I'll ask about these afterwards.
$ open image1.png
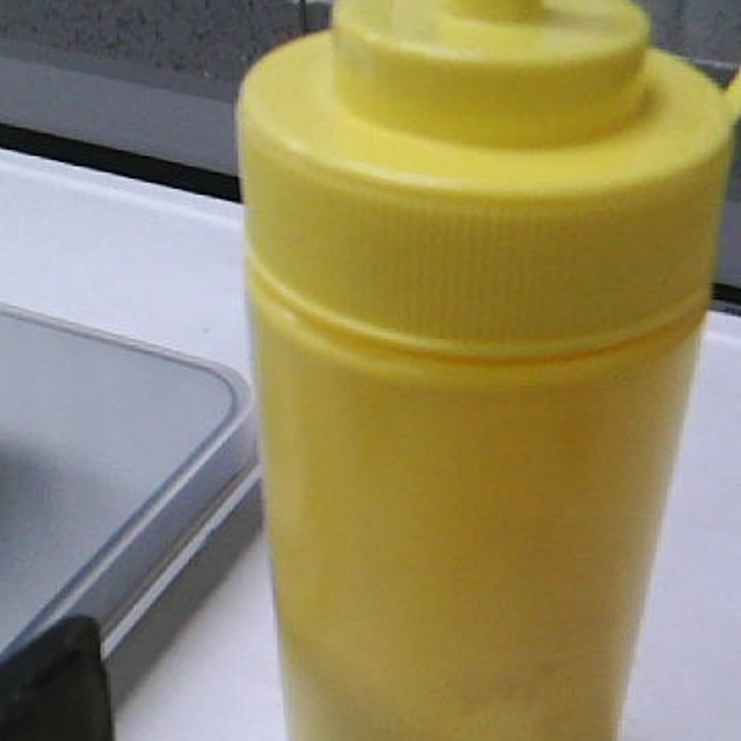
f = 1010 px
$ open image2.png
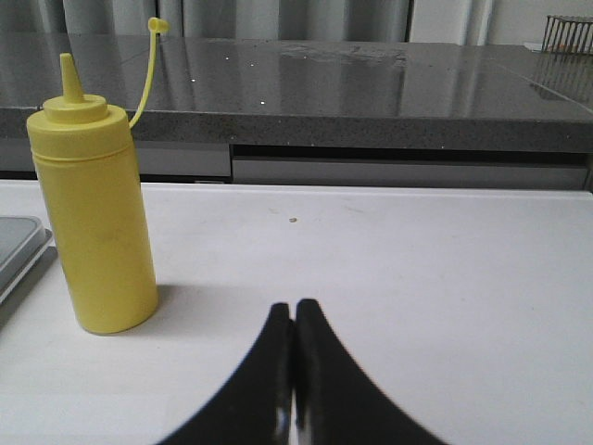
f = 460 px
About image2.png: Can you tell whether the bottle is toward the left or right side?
Left

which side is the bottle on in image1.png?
Right

